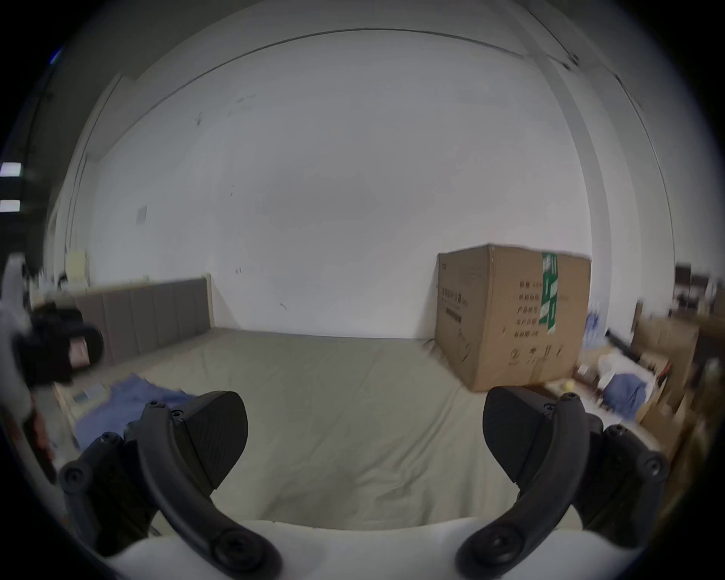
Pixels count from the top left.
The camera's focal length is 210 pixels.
Camera-to-pixel (179, 332) range? Answer: 0.977 meters.
Tell me which of pixel (344, 438) and pixel (482, 311) is more distant from the lens. Answer: Pixel (482, 311).
Find the distance between pixel (338, 122) and the camera. Answer: 1.146 meters.
Camera-to-pixel (230, 134) range? Answer: 1.198 meters.
Estimate depth: pixel (314, 296). Answer: 1.276 meters.
